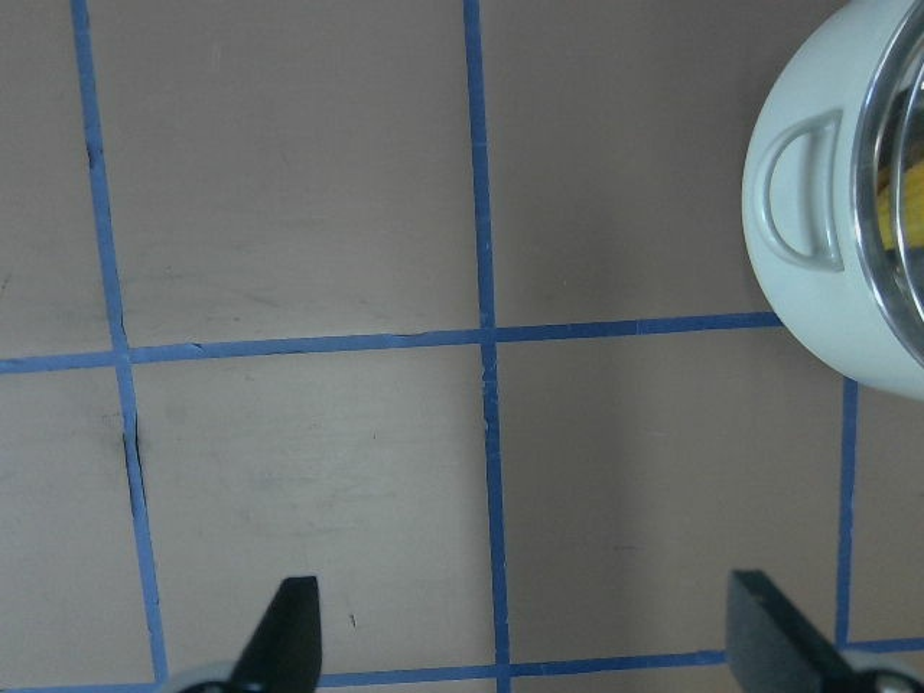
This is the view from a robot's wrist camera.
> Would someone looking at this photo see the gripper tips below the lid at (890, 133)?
Yes.
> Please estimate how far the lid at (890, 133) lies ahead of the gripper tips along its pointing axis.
Looks like 145 mm.
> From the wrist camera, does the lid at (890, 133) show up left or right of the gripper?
right
